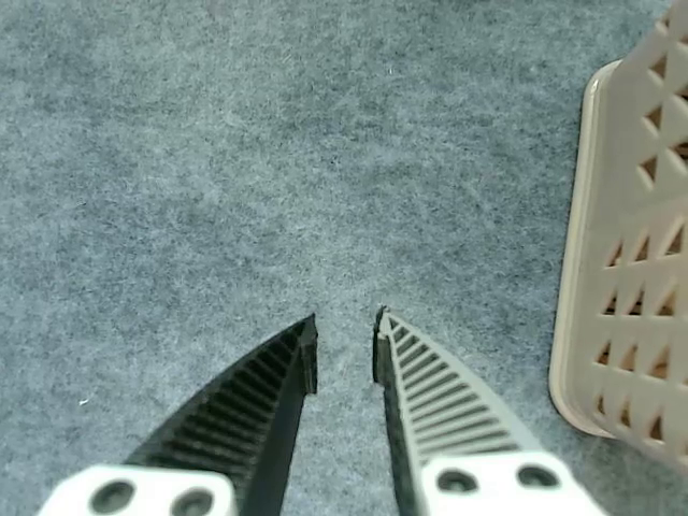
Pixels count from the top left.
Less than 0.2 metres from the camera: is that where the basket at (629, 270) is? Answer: yes
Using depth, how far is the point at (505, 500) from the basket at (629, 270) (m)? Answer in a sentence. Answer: The 3D distance between the point at (505, 500) and the basket at (629, 270) comes to 0.101 metres.
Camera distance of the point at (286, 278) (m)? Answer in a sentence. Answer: Looking through the camera, the point at (286, 278) is about 0.192 metres away.
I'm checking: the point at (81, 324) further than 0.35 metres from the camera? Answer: no
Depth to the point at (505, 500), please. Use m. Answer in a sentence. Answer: The camera is separated from the point at (505, 500) by 0.068 metres.
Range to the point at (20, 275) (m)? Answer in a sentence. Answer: From the lens, the point at (20, 275) is about 0.200 metres away.
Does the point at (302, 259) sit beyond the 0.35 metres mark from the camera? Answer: no
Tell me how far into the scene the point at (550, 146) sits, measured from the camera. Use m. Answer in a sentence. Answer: Seen from the camera, the point at (550, 146) lies at a depth of 0.191 metres.
